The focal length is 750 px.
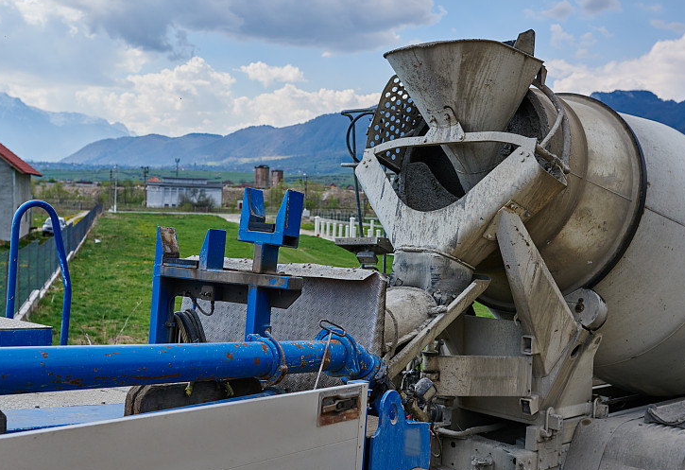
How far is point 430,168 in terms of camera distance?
20.1ft

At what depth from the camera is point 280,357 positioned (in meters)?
2.74

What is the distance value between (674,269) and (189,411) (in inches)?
182

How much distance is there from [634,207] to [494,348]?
1.51 metres

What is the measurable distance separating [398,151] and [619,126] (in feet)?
5.91

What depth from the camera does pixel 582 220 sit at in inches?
218

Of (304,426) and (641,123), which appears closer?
(304,426)

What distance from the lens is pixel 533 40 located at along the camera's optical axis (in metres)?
5.41

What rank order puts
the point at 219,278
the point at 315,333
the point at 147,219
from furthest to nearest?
the point at 147,219
the point at 315,333
the point at 219,278

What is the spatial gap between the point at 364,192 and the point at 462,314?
1318 millimetres

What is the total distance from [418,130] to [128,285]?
13394 millimetres

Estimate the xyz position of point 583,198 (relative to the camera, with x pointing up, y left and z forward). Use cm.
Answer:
(27, -179, 553)

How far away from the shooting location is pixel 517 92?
541 centimetres

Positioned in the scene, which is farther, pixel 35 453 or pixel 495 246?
pixel 495 246

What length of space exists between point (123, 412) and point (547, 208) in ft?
10.9

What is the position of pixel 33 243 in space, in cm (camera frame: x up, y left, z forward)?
(-16, 567, 1378)

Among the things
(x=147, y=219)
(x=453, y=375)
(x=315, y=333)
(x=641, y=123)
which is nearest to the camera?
(x=315, y=333)

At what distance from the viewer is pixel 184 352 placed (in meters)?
2.45

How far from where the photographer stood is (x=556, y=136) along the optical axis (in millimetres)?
5408

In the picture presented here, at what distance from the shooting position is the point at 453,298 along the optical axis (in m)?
5.15

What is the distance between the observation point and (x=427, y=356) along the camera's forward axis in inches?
197

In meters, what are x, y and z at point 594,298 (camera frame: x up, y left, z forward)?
(-0.46, -1.85, 5.46)

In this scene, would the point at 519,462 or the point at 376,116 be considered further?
the point at 376,116
